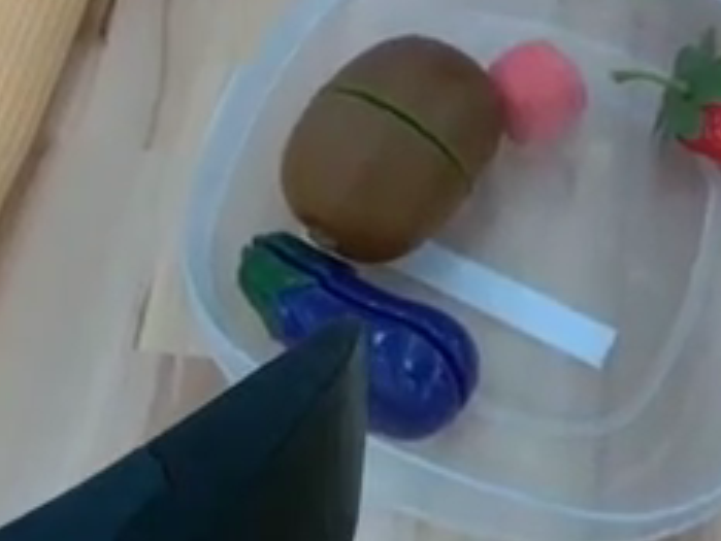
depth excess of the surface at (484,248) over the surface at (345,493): 201 mm
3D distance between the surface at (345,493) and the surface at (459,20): 255 mm
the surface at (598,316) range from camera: 288 mm
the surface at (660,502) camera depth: 270 mm
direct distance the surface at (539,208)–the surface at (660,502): 91 mm
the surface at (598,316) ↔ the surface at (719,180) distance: 58 mm
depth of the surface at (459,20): 326 mm
